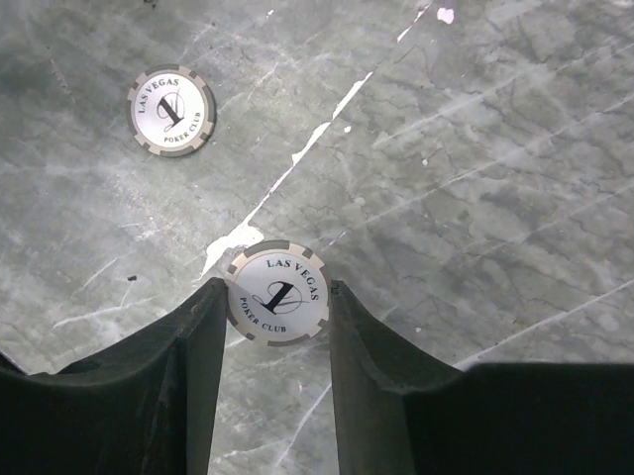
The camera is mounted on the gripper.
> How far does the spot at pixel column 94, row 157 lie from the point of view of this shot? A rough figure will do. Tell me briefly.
19 cm or so.
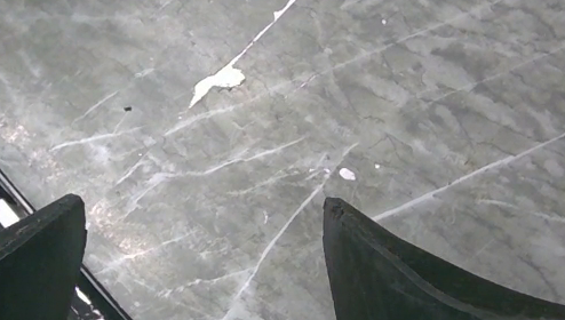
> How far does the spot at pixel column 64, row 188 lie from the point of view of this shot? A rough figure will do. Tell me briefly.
26 cm or so.
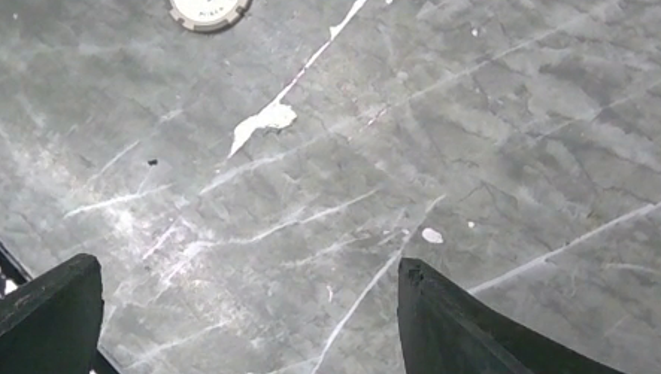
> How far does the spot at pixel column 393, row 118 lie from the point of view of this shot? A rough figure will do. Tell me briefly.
26 cm or so.
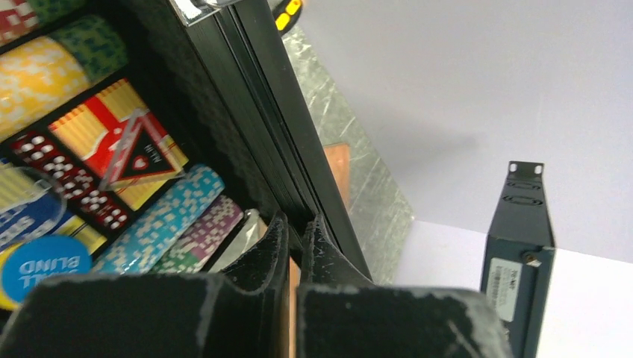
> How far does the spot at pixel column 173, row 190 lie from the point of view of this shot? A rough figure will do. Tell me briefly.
30 cm or so.
